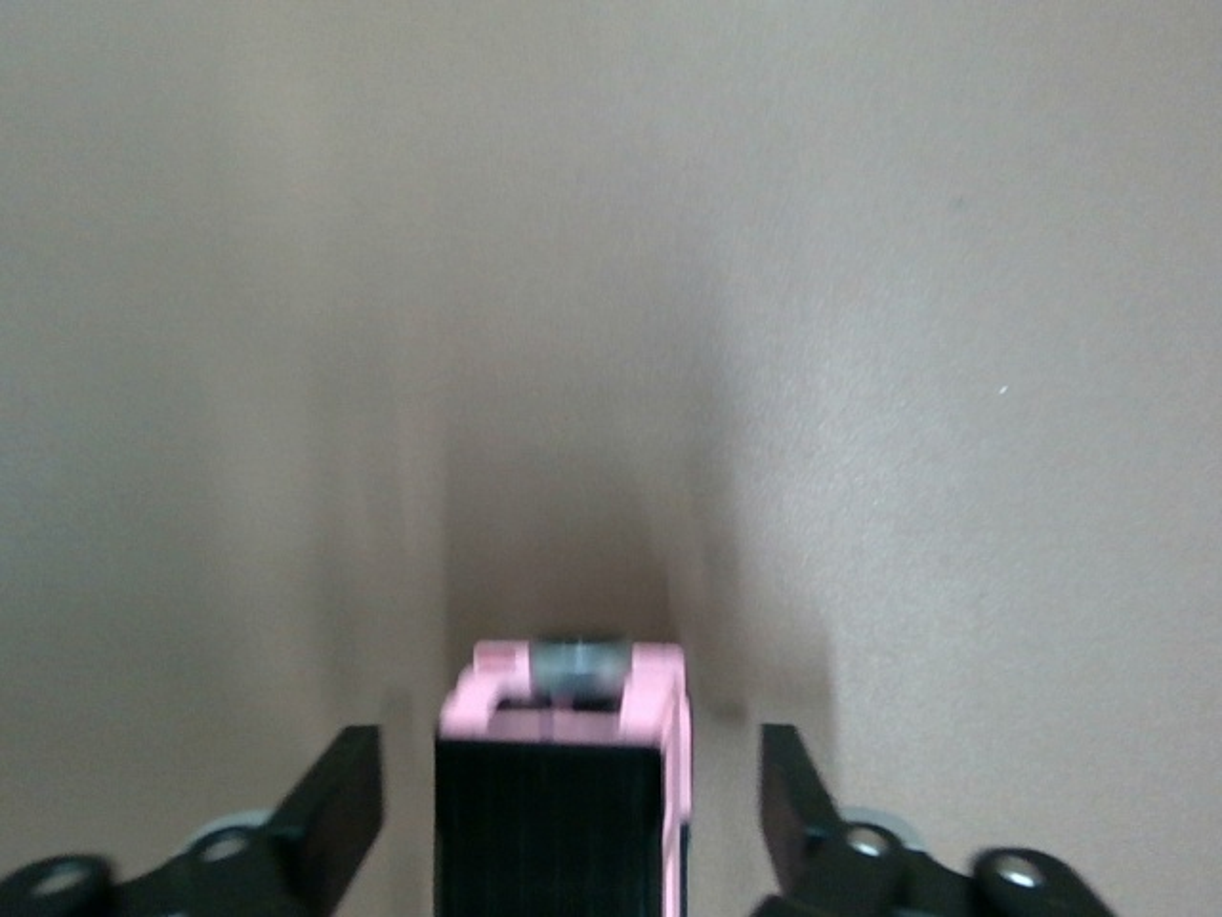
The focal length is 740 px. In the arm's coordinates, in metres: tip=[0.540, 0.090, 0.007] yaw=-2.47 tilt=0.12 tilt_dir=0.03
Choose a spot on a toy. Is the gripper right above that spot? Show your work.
Toy: pixel (566, 772)
Where the gripper would land: (570, 746)
Offset right in the image: about 0.006 m
Offset up in the image: about 0.011 m (measured parallel to the ground, though from here the point appears below the landing spot)
Image right, in the arm's axes = (cos(yaw), sin(yaw)) = (cos(-2.47), sin(-2.47)) = (-0.783, -0.622)
Image up, in the arm's axes = (-sin(yaw), cos(yaw)) = (0.622, -0.783)
Move = offset right * image right + offset up * image up = 0.006 * (-0.783, -0.622) + 0.011 * (0.622, -0.783) = (0.002, -0.012) m
New position = tip + move = (0.540, 0.090) + (0.002, -0.012) = (0.542, 0.078) m
Length of the move = sqrt(0.002^2 + (-0.012)^2) = 0.012 m
Lined up (within 0.02 m)? 0.012 < 0.02, so yes
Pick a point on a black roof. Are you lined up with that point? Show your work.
Black roof: pixel (554, 826)
Where the gripper would land: (570, 746)
Offset right in the image: about 0.004 m
Offset up in the image: about 0.002 m
Image right, in the arm's axes = (cos(yaw), sin(yaw)) = (cos(-2.47), sin(-2.47)) = (-0.783, -0.622)
Image up, in the arm's axes = (-sin(yaw), cos(yaw)) = (0.622, -0.783)
Move = offset right * image right + offset up * image up = 0.004 * (-0.783, -0.622) + 0.002 * (0.622, -0.783) = (-0.002, -0.004) m
New position = tip + move = (0.540, 0.090) + (-0.002, -0.004) = (0.538, 0.086) m
Length of the move = sqrt((-0.002)^2 + (-0.004)^2) = 0.004 m
Lined up (within 0.02 m)? 0.004 < 0.02, so yes
